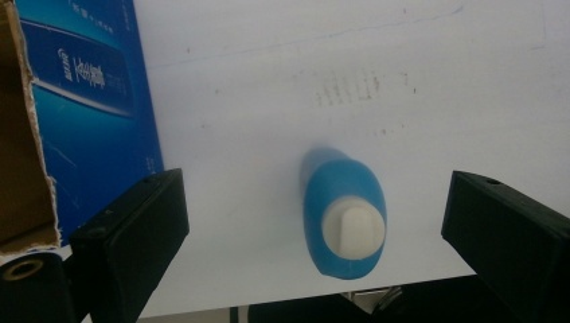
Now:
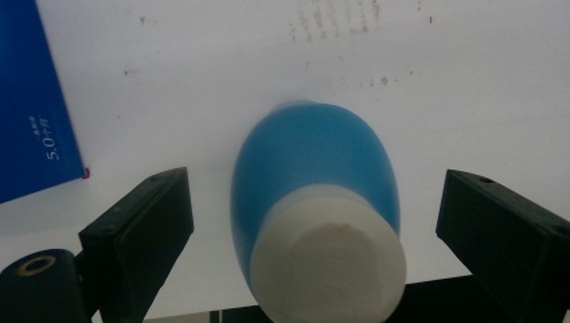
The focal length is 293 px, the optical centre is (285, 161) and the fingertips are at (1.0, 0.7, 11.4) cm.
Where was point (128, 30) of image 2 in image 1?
[206, 97]
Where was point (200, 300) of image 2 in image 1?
[227, 298]
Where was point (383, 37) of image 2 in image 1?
[382, 102]
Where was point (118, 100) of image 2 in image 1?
[197, 145]
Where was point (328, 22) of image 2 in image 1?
[344, 92]
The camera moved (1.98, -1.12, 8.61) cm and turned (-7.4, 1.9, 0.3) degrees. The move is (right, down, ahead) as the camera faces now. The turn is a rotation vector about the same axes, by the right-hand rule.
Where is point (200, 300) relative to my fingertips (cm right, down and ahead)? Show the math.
In image 1: (227, 298)
Lens distortion: small
Without the rotation = (227, 298) rotated by (7.4, -1.9, -0.3) degrees = (221, 255)
Shift in y = 255 - 300 = -45 px
Pixels from centre = 255 - 161 = 94 px
Depth = (focal length * move down - pixels from centre * move ahead) / shift = (293 * (-1.12) - 94 * 8.61) / (-45) = (-328.16 - 809.34) / (-45) = -1137.5 / (-45) = 25.3 cm
Right of the camera = (x - centre x) * depth / focal length = (200 - 285) * 25.3 / 293 = -7.3 cm
Down from the camera = (y - centre y) * depth / focal length = (300 - 161) * 25.3 / 293 = 12.0 cm
Offset = (right, down, depth) - fingertips = (-7.3, 12.0, 25.3) - (1.0, 0.7, 11.4) = (-8.3, 11.3, 13.9) cm
Between the fingers? no
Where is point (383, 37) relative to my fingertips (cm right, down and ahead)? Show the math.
In image 1: (382, 102)
Lens distortion: small
Without the rotation = (382, 102) rotated by (7.4, -1.9, -0.3) degrees = (374, 62)
Shift in y = 62 - 37 = 25 px
Pixels from centre = 62 - 161 = -99 px
Depth = (focal length * move down - pixels from centre * move ahead) / shift = (293 * (-1.12) - (-99) * 8.61) / 25 = (-328.16 - (-852.39)) / 25 = 524.23 / 25 = 21.0 cm
Right of the camera = (x - centre x) * depth / focal length = (383 - 285) * 21.0 / 293 = 7.0 cm
Down from the camera = (y - centre y) * depth / focal length = (37 - 161) * 21.0 / 293 = -8.9 cm
Offset = (right, down, depth) - fingertips = (7.0, -8.9, 21.0) - (1.0, 0.7, 11.4) = (6.0, -9.6, 9.6) cm
Between the fingers? no
